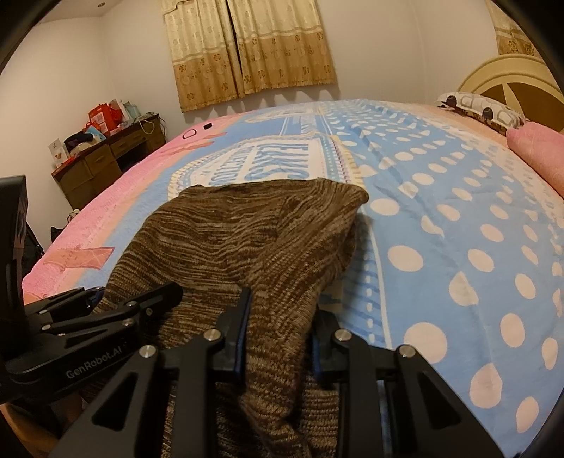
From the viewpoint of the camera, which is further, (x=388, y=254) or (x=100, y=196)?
(x=100, y=196)

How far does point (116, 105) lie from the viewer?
143.3cm

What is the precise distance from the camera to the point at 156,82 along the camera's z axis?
154.5 cm

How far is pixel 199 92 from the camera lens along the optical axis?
5.325 ft

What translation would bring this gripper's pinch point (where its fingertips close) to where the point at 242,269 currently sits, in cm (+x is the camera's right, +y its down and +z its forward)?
(-2.3, -1.7, 1.4)

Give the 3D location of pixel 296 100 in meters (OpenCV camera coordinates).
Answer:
(0.205, -1.316, 1.704)

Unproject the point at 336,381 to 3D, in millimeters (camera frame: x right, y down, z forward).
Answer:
(23, 53, 66)

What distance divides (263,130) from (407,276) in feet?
1.88

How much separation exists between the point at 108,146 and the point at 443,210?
198.3 centimetres

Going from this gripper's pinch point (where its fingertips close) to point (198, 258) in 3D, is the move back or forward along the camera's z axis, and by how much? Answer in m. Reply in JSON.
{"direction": "forward", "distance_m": 0.031}

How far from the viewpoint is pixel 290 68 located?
1446 millimetres

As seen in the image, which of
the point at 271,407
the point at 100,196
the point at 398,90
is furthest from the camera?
the point at 398,90

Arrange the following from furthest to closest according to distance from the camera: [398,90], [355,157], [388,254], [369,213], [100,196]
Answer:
1. [398,90]
2. [100,196]
3. [355,157]
4. [369,213]
5. [388,254]

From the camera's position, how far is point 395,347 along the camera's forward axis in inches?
4.00

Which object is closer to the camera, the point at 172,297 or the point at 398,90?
the point at 172,297

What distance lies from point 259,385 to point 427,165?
0.35 m

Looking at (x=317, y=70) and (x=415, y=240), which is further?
(x=317, y=70)

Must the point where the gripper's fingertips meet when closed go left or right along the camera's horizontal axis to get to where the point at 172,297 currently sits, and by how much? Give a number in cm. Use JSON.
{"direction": "left", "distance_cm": 7.4}

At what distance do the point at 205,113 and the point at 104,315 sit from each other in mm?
2288

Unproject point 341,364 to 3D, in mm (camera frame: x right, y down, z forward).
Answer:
(24, 45, 66)

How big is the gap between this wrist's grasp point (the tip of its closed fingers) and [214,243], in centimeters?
7.1

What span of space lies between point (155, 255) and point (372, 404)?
17.3 cm

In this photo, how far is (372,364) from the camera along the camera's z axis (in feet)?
0.19

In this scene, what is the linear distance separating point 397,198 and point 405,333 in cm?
15.6

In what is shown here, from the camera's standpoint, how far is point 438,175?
9.05 inches

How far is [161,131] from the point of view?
73.70 inches

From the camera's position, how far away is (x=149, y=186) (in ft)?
1.26
